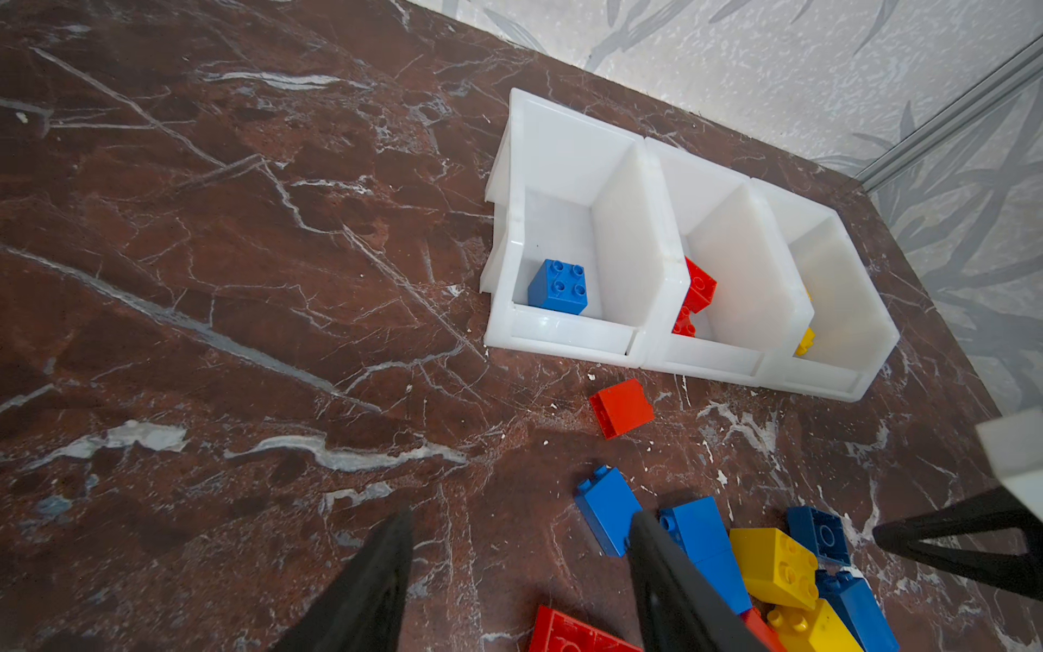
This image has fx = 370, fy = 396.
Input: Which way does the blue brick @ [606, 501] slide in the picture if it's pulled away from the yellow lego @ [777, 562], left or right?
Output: left
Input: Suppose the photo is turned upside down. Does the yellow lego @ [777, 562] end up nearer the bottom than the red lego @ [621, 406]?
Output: no
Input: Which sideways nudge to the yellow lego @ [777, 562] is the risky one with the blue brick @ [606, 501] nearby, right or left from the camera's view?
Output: left
